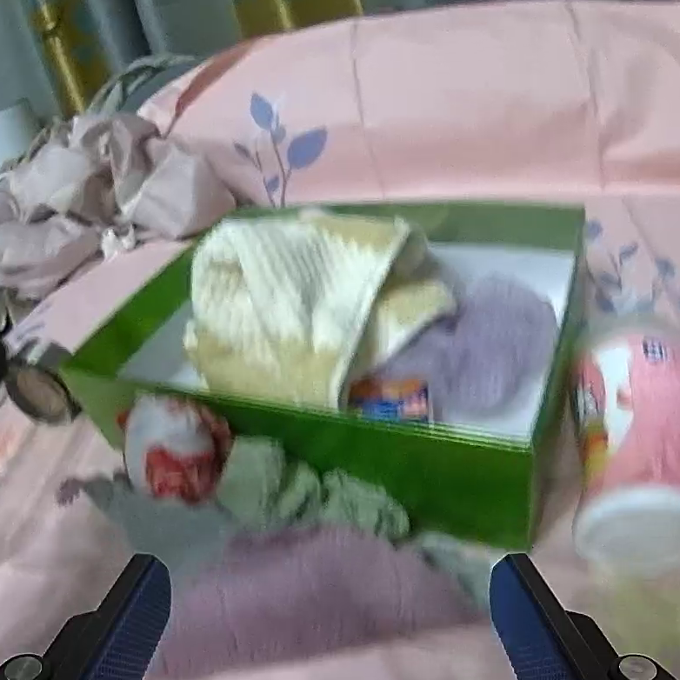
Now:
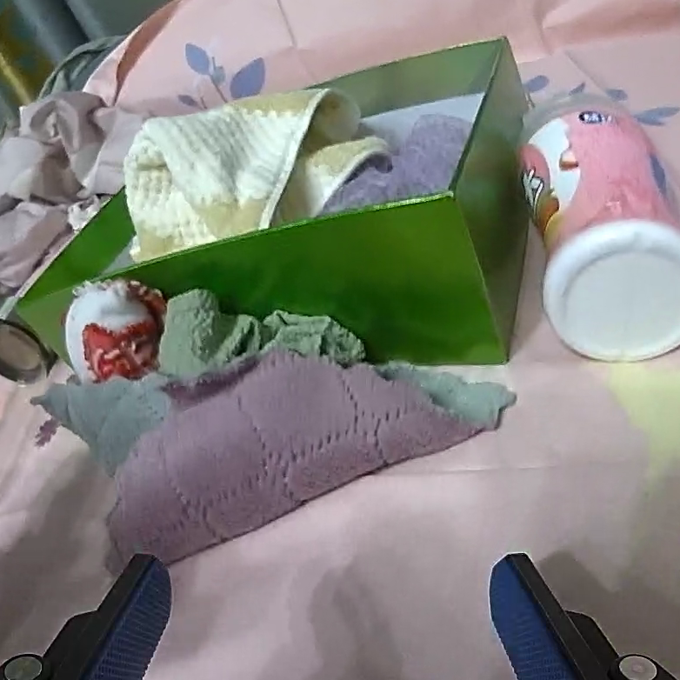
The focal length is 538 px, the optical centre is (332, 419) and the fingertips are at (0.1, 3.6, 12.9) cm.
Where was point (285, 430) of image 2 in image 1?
[338, 599]
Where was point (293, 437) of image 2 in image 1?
[344, 605]
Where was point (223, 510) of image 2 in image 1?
[269, 653]
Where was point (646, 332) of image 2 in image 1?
[648, 557]
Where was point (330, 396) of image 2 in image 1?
[381, 574]
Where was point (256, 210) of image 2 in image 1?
[329, 362]
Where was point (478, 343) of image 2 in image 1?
[508, 530]
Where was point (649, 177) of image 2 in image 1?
out of view
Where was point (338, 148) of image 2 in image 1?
[409, 296]
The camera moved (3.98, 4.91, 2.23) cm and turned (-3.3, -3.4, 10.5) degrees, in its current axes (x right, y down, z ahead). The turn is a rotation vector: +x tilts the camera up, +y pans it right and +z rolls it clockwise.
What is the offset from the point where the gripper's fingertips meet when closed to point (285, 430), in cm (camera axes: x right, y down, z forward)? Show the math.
In image 1: (338, 599)
Lens distortion: small
Without the rotation = (338, 599) rotated by (3.3, 3.4, -10.5) degrees = (399, 559)
Parallax in y = 559 - 430 = 129 px
Pixels from centre = 559 - 419 = 140 px
Depth = (focal length * move down - pixels from centre * move ahead) / parallax = (538 * 4.91 - 140 * 2.23) / 129 = (2641.58 - 312.2) / 129 = 2329.38 / 129 = 18.1 cm
Right of the camera = (x - centre x) * depth / focal length = (285 - 332) * 18.1 / 538 = -1.6 cm
Down from the camera = (y - centre y) * depth / focal length = (430 - 419) * 18.1 / 538 = 0.4 cm
From the fingertips = (right, down, depth) - fingertips = (-1.6, 0.4, 18.1) - (0.1, 3.6, 12.9) = (-1.7, -3.2, 5.2) cm
Between the fingers? no
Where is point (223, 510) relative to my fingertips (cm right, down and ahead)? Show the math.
In image 1: (269, 653)
Lens distortion: large, but it mostly cancels out here
Without the rotation = (269, 653) rotated by (3.3, 3.4, -10.5) degrees = (342, 621)
Parallax in x = 342 - 223 = 119 px
Pixels from centre = 342 - 332 = 10 px
Depth = (focal length * move right - pixels from centre * move ahead) / parallax = (538 * 3.98 - 10 * 2.23) / 119 = (2141.24 - 22.3) / 119 = 2118.94 / 119 = 17.8 cm
Right of the camera = (x - centre x) * depth / focal length = (223 - 332) * 17.8 / 538 = -3.6 cm
Down from the camera = (y - centre y) * depth / focal length = (510 - 419) * 17.8 / 538 = 3.0 cm
From the fingertips = (right, down, depth) - fingertips = (-3.6, 3.0, 17.8) - (0.1, 3.6, 12.9) = (-3.7, -0.6, 4.9) cm
Between the fingers? no
